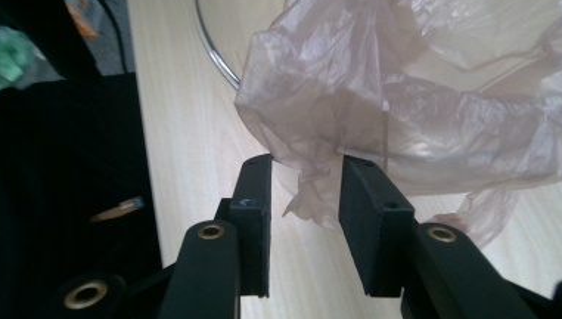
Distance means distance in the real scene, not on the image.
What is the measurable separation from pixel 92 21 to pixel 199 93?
1153mm

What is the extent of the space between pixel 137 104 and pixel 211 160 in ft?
0.627

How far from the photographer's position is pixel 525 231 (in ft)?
0.781

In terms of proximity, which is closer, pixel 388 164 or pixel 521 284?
pixel 388 164

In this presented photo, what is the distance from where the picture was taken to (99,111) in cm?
38.4

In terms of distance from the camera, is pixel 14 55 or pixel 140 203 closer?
pixel 140 203

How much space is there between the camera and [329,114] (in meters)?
0.095

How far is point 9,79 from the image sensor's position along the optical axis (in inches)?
43.17

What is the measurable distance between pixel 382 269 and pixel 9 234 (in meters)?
0.314

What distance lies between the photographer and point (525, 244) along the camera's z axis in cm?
23.5

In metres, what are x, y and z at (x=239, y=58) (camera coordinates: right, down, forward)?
(-0.039, -0.096, 0.302)

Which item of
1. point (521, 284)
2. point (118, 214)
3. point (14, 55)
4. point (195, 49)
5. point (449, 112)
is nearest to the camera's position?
point (449, 112)

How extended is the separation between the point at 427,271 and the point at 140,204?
35.9cm

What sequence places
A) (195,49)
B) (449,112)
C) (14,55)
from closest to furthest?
(449,112), (195,49), (14,55)

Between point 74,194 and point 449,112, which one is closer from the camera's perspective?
point 449,112

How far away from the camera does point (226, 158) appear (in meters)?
0.269

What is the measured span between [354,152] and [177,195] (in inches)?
7.58

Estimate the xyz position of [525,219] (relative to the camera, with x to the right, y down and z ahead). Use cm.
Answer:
(18.2, 4.5, 24.1)

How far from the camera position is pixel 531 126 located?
0.096 meters

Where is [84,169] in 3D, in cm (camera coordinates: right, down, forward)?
(-22.0, 1.1, 35.4)

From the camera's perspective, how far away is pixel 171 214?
256 millimetres

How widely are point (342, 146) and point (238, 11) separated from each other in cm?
26.7

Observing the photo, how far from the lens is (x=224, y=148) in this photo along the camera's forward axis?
27.2cm
